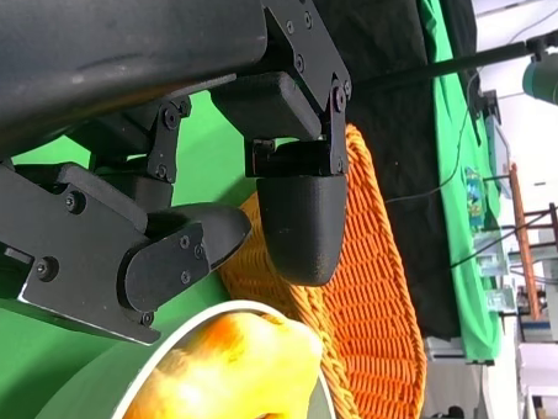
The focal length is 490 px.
<question>If I'm looking through this camera, how far away is the spot at pixel (115, 237), in cm? Digits only.</question>
<answer>9.1</answer>
<question>Tell me the distance from the viewpoint to the spot at pixel (89, 228). In cm, please. Digits only.</question>
<answer>8.5</answer>
<question>Calculate the distance from the spot at pixel (432, 396) to the spot at pixel (89, 228). In cm, please. Digits only.</question>
<answer>207.6</answer>
<question>Does the spot at pixel (331, 329) appear deeper in the image than the spot at pixel (432, 396)?</question>
<answer>No.</answer>
